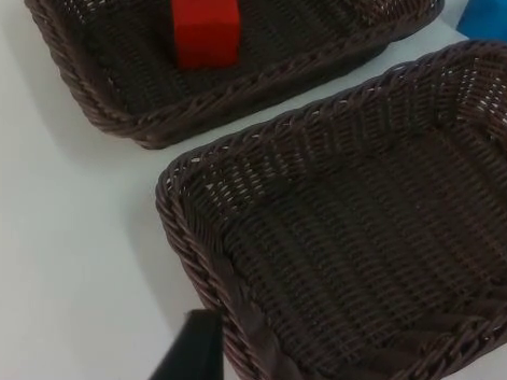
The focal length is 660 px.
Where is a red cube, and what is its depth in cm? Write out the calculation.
Position in the image: (202, 0)
Edges: (174, 24), (239, 19)
Span in the image = sqrt((239 - 174)^2 + (24 - 19)^2) = 65 px
Physical span ≈ 4.9 cm
Distance from the camera = focal length * physical span / span in the image = 660 * 4.9 / 65 = 49.8 cm
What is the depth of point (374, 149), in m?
0.50
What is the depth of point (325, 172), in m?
0.49
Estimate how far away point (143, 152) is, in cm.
50.9
